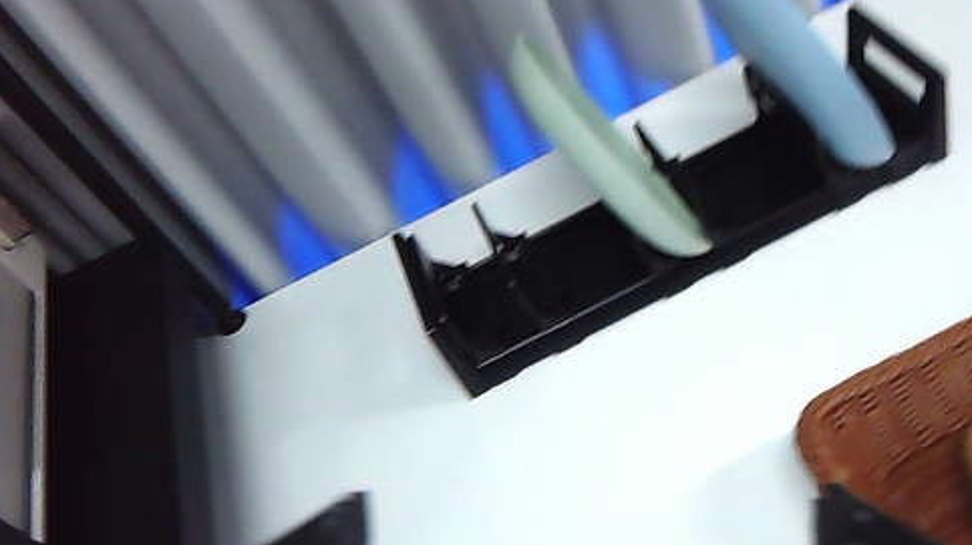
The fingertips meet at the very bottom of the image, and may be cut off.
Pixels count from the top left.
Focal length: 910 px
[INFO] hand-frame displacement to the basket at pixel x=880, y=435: 16.7cm right; 16.9cm down; 36.4cm forward.
